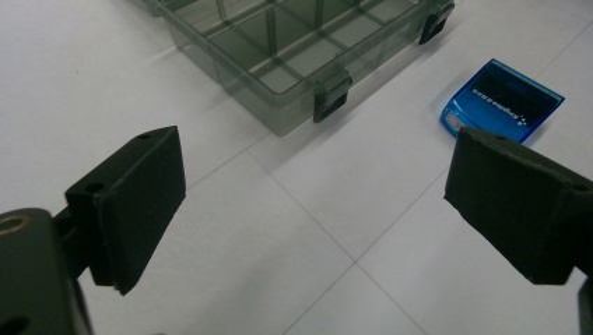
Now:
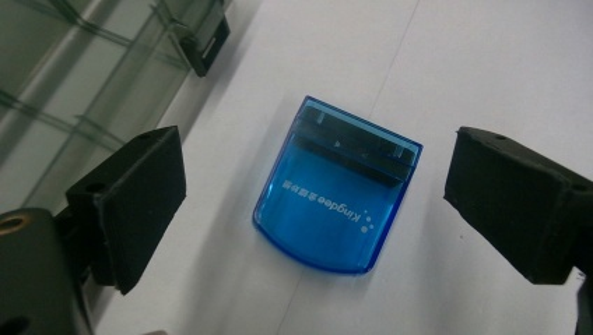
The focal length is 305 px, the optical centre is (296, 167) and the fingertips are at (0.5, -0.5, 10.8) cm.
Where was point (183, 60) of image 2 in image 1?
[419, 31]
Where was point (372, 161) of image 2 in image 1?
[529, 97]
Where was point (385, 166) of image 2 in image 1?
[537, 102]
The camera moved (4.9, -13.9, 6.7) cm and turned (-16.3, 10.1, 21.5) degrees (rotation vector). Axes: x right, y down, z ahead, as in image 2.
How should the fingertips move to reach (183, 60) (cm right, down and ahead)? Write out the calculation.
Same point in image 1: (419, 31)
Lens distortion: small
Corrected for the turn = (419, 31) rotated by (16.3, -10.1, -21.5) degrees = (296, -115)
Shift in y = -115 - 60 = -175 px
Pixels from centre = -115 - 167 = -282 px
Depth = (focal length * move down - pixels from centre * move ahead) / shift = (305 * (-13.9) - (-282) * 6.7) / (-175) = (-4239.5 - (-1889.4)) / (-175) = -2350.1 / (-175) = 13.4 cm
Right of the camera = (x - centre x) * depth / focal length = (183 - 296) * 13.4 / 305 = -5.0 cm
Down from the camera = (y - centre y) * depth / focal length = (60 - 167) * 13.4 / 305 = -4.7 cm
From the fingertips = (right, down, depth) - fingertips = (-5.0, -4.7, 13.4) - (0.5, -0.5, 10.8) = (-5.5, -4.2, 2.6) cm
Between the fingers? no
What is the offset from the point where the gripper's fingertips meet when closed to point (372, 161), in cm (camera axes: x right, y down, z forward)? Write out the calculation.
Same point in image 1: (529, 97)
Lens distortion: small
Corrected for the turn = (529, 97) rotated by (16.3, -10.1, -21.5) degrees = (423, -67)
Shift in y = -67 - 161 = -228 px
Pixels from centre = -67 - 167 = -234 px
Depth = (focal length * move down - pixels from centre * move ahead) / shift = (305 * (-13.9) - (-234) * 6.7) / (-228) = (-4239.5 - (-1567.8)) / (-228) = -2671.7 / (-228) = 11.7 cm
Right of the camera = (x - centre x) * depth / focal length = (372 - 296) * 11.7 / 305 = 2.9 cm
Down from the camera = (y - centre y) * depth / focal length = (161 - 167) * 11.7 / 305 = -0.2 cm
From the fingertips = (right, down, depth) - fingertips = (2.9, -0.2, 11.7) - (0.5, -0.5, 10.8) = (2.4, 0.3, 0.9) cm
Between the fingers? maybe
